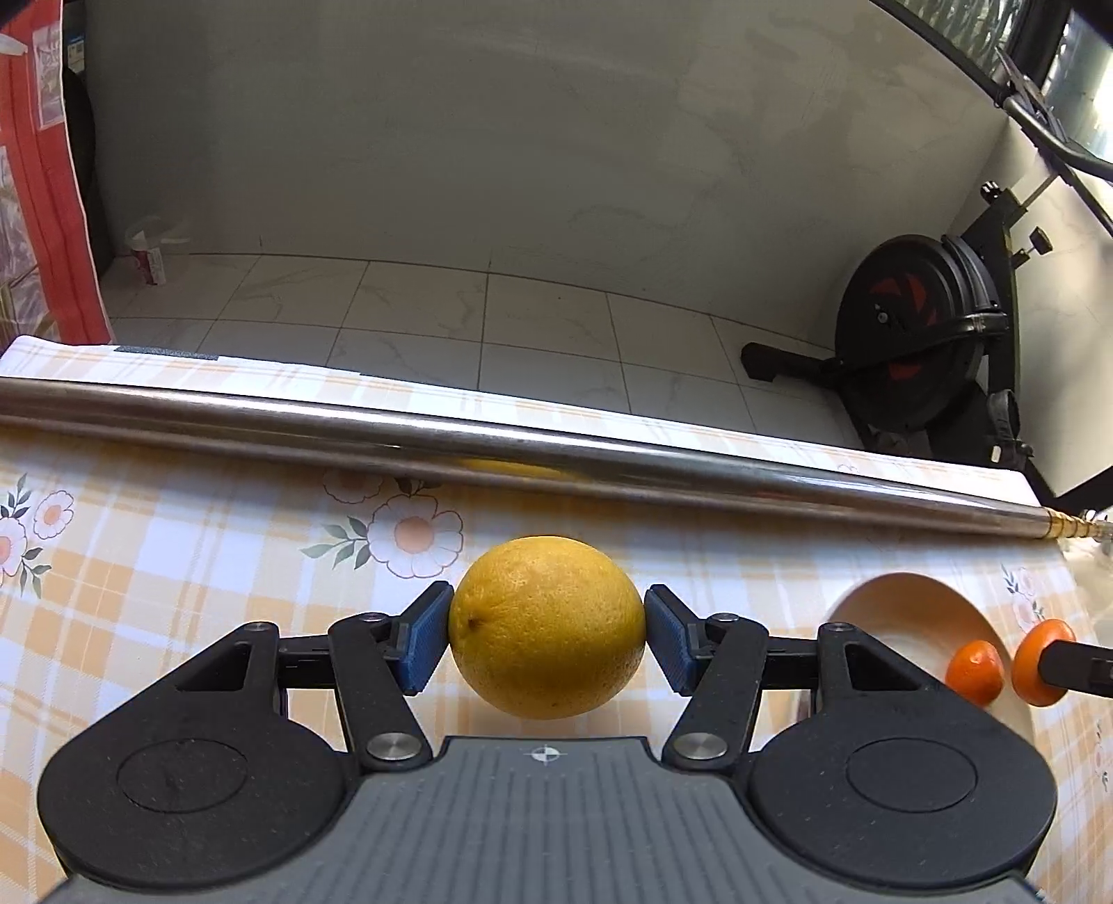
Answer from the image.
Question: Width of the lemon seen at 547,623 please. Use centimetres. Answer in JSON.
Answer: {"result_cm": 5.0}

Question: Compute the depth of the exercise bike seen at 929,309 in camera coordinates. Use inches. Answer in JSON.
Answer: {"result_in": 33.6}

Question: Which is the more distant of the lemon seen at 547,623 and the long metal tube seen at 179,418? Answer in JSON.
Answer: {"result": "long metal tube"}

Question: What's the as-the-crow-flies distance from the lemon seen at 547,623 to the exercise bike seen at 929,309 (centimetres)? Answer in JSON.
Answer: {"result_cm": 116.4}

